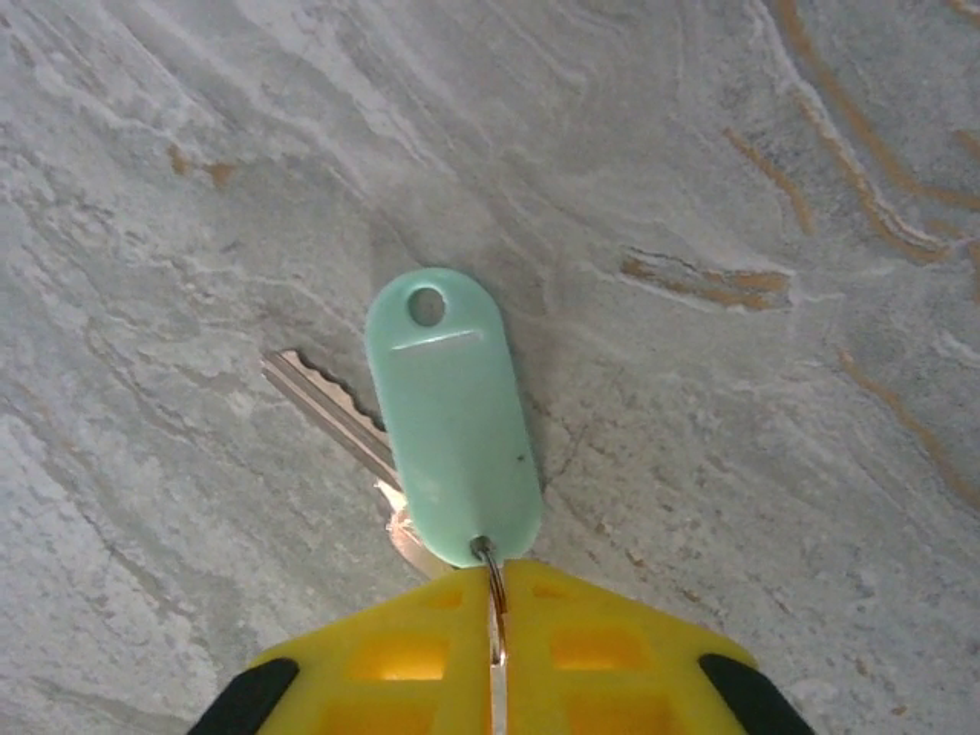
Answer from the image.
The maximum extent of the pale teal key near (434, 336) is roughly 0.042 metres.
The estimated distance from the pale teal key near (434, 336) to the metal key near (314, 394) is 0.025 metres.
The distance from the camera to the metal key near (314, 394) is 0.101 metres.
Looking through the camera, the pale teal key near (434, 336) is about 0.091 metres away.
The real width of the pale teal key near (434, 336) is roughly 0.021 metres.
